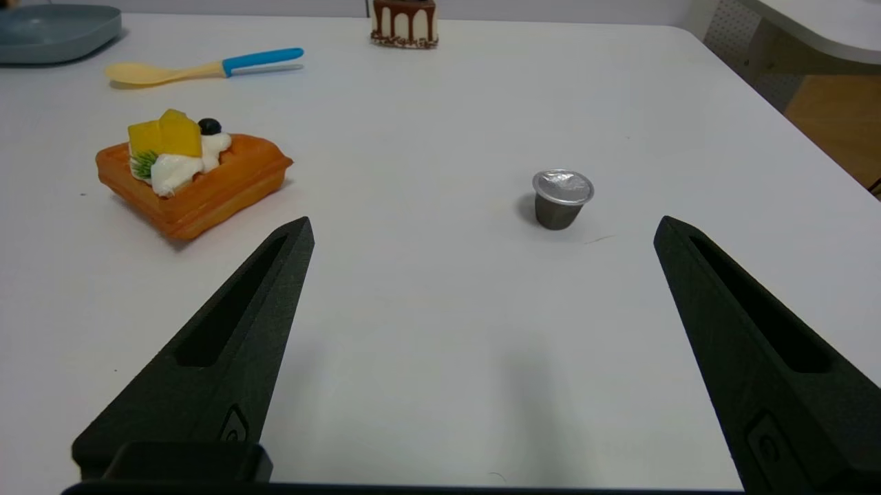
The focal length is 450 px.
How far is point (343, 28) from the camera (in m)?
0.567
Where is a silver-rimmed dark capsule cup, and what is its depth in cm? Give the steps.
Location: (562, 198)
Endpoints: (561, 169), (566, 228)
Apparent size = sqrt((566 - 561)**2 + (228 - 169)**2) = 59 px
True size ~ 3.8 cm
Distance from the camera = focal length * true size / apparent size = 450 * 3.8 / 59 = 29.0 cm
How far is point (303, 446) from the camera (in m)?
0.185
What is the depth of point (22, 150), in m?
0.341
